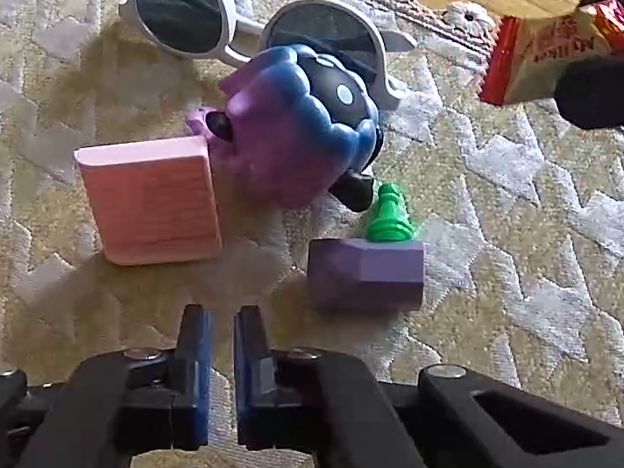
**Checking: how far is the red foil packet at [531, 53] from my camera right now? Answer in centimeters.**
roughly 15.4 centimeters

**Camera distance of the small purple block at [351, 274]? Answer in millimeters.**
roughly 191 millimeters

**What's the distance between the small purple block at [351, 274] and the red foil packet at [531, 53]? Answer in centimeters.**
roughly 8.3 centimeters

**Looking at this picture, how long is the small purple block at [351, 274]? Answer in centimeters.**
roughly 3.6 centimeters

